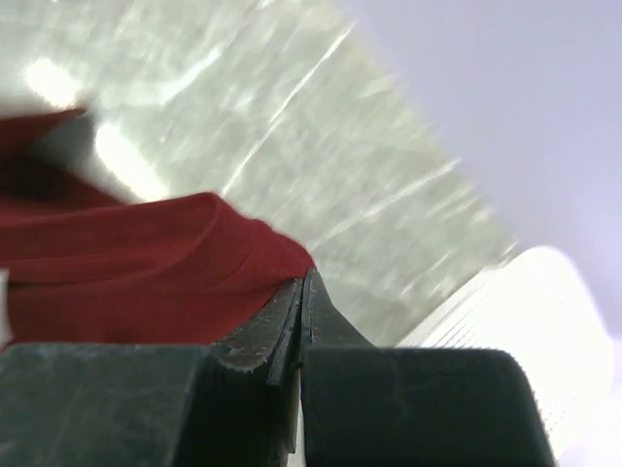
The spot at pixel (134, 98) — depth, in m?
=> 0.417 m
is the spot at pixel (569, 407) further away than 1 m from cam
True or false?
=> false
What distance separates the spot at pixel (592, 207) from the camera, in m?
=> 0.451 m
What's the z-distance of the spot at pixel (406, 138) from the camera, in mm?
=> 541 mm
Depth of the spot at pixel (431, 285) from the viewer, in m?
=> 0.538 m
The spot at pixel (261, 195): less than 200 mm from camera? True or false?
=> false
